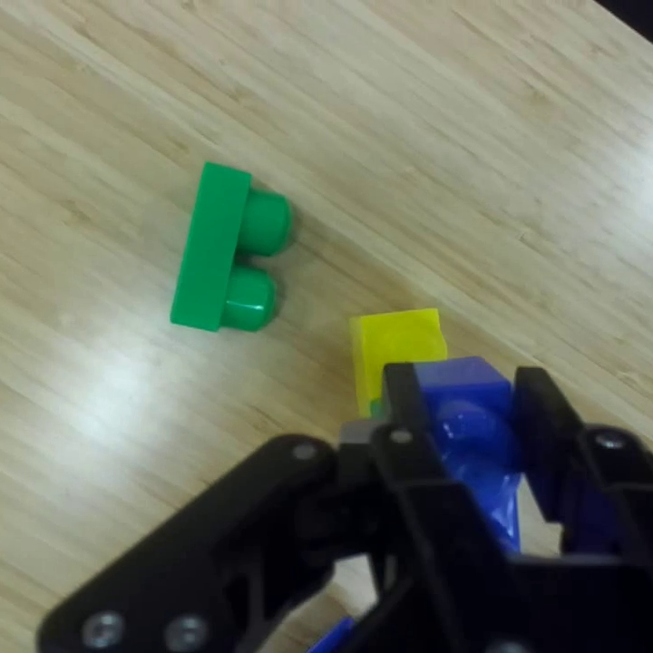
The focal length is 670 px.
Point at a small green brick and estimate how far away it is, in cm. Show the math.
Pixel: (239, 220)
Edge pixels: (219, 327), (251, 180)
Span in pixels = sqrt((251 - 219)^2 + (327 - 180)^2) = 150 px
Physical span: about 5.9 cm
Depth = focal length * physical span / span in pixels = 670 * 5.9 / 150 = 26.4 cm
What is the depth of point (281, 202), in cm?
26.8
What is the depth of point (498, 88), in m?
0.299
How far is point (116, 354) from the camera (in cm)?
28.7
